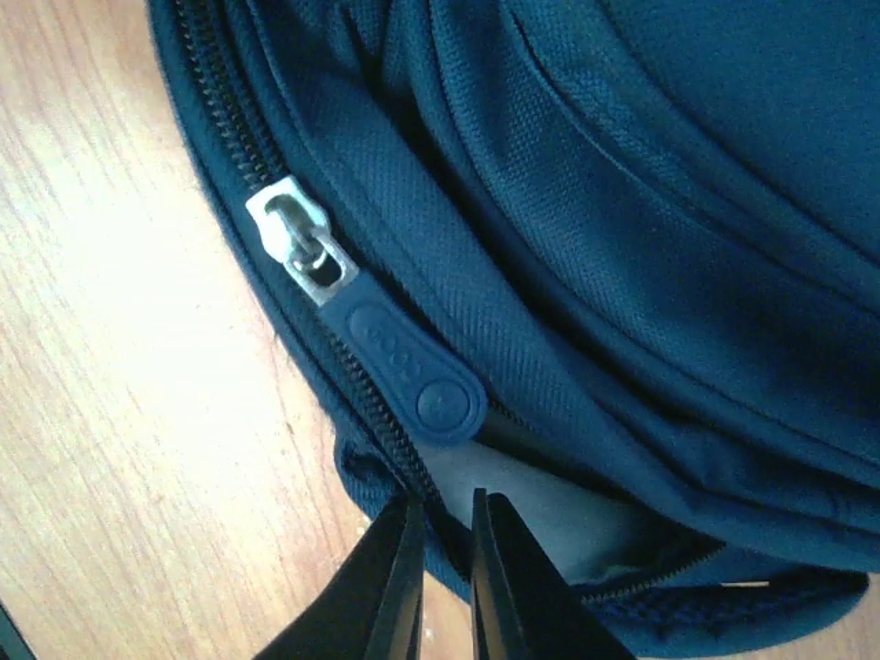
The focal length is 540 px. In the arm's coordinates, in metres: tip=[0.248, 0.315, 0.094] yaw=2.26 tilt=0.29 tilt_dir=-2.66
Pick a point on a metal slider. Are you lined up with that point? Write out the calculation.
Metal slider: at (303, 244)
Going straight down, the gripper lands at: (442, 482)
Error right in the picture ≈ -0.023 m
Error up in the picture ≈ 0.049 m
Picture right, in the arm's axes = (cos(yaw), sin(yaw)) = (cos(2.26), sin(2.26)) = (-0.636, 0.772)
Picture up, in the arm's axes = (-sin(yaw), cos(yaw)) = (-0.772, -0.636)
Move = error right × picture right + error up × picture up = -0.023 × (-0.636, 0.772) + 0.049 × (-0.772, -0.636) = (-0.023, -0.049) m
Goal = tip + move = (0.248, 0.315) + (-0.023, -0.049) = (0.225, 0.266) m
Distance to move = √((-0.023)² + (-0.049)²) = 0.054 m
Lined up (within 0.02 m)? 0.054 ≥ 0.02, so no
